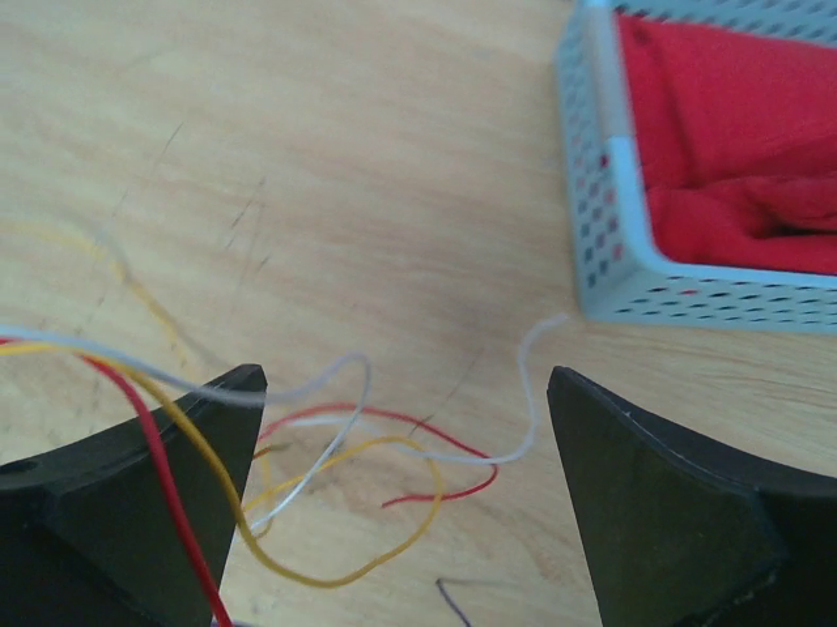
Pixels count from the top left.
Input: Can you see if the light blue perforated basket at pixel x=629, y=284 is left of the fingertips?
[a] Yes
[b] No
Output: b
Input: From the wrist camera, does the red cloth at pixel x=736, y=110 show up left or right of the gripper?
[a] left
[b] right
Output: b
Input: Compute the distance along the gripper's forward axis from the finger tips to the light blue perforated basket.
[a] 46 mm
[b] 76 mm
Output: b
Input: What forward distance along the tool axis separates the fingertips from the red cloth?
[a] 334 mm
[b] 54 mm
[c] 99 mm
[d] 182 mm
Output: d
